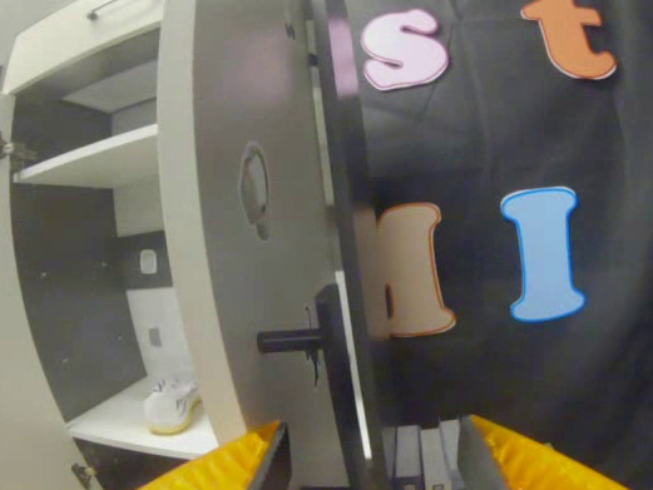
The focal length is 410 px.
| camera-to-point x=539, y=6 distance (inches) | 25.2 |
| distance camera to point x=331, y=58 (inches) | 13.3 |
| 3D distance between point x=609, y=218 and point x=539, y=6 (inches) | 21.5 |
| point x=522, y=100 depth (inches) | 26.5 |
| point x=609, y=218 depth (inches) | 24.5 |
